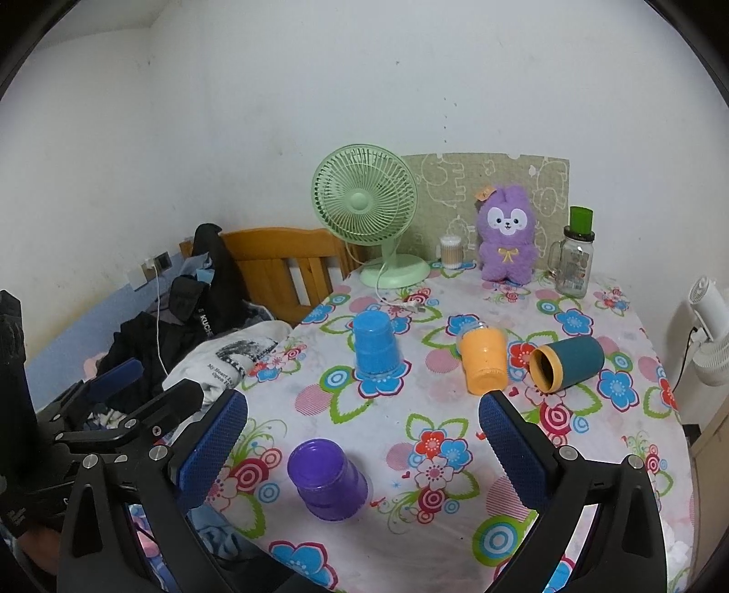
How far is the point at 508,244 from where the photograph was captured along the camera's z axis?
534 millimetres

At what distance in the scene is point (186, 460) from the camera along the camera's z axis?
6.2 centimetres

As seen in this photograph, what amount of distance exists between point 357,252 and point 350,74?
1.702 ft

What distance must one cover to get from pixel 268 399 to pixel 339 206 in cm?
38.5

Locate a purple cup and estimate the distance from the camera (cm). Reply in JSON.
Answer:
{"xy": [325, 483], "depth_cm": 19.7}

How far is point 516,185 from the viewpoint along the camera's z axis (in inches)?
20.95

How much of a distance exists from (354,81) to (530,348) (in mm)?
742

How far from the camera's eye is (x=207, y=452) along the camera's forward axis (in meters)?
0.07

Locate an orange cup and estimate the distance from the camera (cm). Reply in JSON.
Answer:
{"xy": [485, 361], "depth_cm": 32.1}

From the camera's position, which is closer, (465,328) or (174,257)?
(465,328)

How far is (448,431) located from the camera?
30.6 cm

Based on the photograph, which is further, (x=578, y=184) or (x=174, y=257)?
(x=174, y=257)

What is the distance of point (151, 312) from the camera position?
3.259ft

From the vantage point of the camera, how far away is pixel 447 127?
53.9 centimetres

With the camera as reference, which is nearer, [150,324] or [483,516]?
[483,516]

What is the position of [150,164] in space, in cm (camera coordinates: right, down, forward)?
(-115.4, -80.3, 103.9)

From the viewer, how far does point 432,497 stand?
0.778 feet

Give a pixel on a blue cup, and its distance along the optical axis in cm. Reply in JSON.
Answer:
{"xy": [374, 346], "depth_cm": 38.6}

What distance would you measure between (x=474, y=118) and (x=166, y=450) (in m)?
0.73

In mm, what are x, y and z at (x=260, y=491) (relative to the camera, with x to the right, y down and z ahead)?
(-119, 210, 265)
